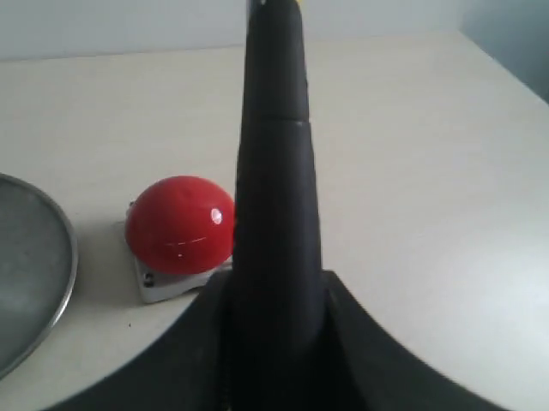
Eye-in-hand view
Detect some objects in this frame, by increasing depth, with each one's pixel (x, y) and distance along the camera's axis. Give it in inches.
1. red dome button: [184, 225]; 12.3 in
2. gray metal bowl: [39, 259]; 13.3 in

